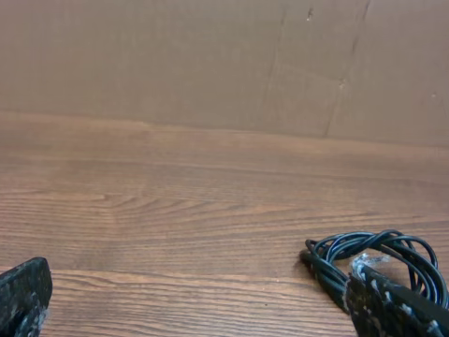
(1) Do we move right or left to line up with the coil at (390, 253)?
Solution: right
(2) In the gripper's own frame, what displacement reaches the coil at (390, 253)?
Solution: 19.0 cm to the right, then 13.9 cm down, then 16.7 cm forward
